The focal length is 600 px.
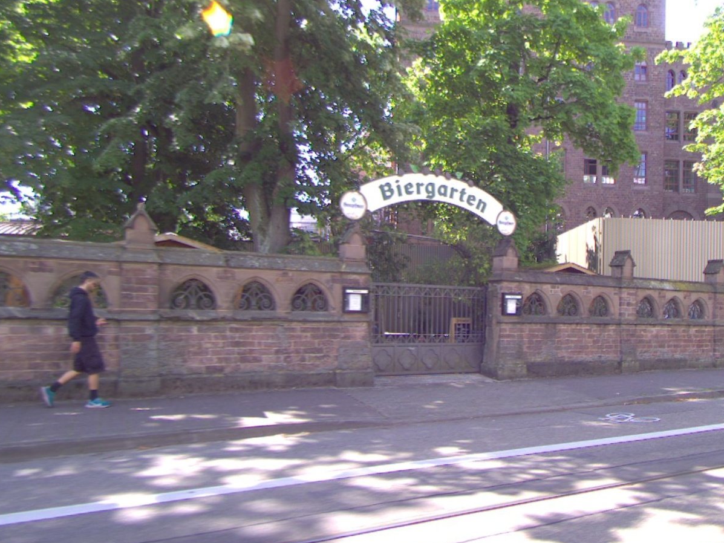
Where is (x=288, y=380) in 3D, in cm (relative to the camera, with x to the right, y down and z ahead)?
(-125, 182, 1060)

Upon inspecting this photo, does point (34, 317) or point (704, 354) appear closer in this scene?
point (34, 317)

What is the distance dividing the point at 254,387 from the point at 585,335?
24.9 feet

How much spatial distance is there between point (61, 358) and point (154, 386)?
4.42 feet

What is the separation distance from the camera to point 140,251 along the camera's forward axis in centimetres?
985

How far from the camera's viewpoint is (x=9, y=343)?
924 centimetres

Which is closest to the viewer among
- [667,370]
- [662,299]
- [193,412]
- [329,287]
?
[193,412]

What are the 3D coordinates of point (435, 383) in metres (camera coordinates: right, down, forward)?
(1.39, 2.02, 11.03)

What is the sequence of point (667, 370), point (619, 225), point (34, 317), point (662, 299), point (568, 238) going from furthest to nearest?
1. point (568, 238)
2. point (619, 225)
3. point (662, 299)
4. point (667, 370)
5. point (34, 317)

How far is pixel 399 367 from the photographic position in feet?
39.8

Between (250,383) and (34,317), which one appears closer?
(34,317)

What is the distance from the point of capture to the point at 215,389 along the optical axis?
32.6 feet

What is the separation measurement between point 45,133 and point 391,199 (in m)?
7.72

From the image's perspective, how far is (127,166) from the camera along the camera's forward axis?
1707 centimetres

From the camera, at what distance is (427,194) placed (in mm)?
12005

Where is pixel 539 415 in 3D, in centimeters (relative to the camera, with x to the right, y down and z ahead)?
(263, 205, 845)

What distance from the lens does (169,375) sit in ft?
32.5

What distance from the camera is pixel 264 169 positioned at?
13801mm

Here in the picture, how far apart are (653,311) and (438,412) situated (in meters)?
8.38

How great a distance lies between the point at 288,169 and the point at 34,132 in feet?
17.5

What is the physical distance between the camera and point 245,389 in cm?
1008

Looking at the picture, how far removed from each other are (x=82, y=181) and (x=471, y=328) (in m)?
9.03

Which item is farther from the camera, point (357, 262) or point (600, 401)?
point (357, 262)
